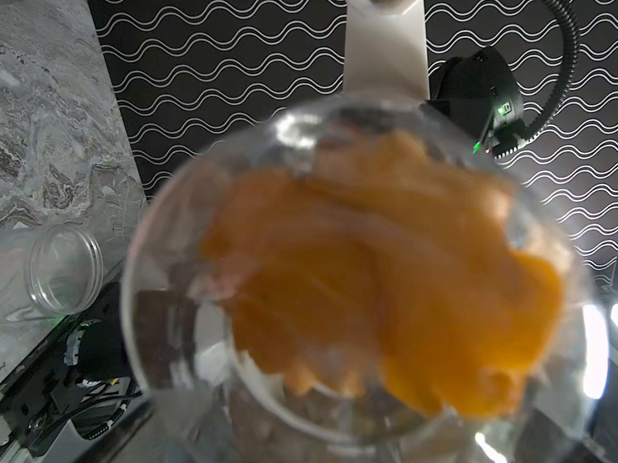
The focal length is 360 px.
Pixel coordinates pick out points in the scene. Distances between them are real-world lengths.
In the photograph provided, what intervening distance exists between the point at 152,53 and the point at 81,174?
23.3 cm

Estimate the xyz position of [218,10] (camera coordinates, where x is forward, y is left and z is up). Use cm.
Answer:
(57.0, 14.0, 33.0)

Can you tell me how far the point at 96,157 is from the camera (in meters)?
0.520

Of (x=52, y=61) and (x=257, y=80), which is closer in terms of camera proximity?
(x=52, y=61)

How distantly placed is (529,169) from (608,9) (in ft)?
0.875

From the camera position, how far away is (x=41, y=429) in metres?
0.368

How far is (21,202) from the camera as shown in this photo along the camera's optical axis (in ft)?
1.281

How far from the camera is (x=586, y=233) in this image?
2.224 ft

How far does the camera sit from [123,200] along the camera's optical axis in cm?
57.8

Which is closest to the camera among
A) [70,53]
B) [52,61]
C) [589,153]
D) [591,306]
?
[591,306]

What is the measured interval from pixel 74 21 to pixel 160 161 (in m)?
0.224

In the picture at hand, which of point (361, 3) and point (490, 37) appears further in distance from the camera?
point (490, 37)

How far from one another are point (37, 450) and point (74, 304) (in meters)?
0.189

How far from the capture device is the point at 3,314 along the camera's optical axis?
36.0 cm

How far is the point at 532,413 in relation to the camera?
66 millimetres

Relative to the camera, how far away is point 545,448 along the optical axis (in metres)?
0.068

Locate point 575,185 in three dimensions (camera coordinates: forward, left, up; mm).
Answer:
(643, -519, 83)

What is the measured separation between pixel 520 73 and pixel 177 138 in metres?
0.607

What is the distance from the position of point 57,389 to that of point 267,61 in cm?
50.2

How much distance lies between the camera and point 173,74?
606 mm

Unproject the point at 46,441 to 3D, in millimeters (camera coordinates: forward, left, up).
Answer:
(375, 252, -191)

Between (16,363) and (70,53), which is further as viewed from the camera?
(70,53)

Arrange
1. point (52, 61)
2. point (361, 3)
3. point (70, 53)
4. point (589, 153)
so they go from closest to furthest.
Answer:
point (361, 3) → point (52, 61) → point (70, 53) → point (589, 153)
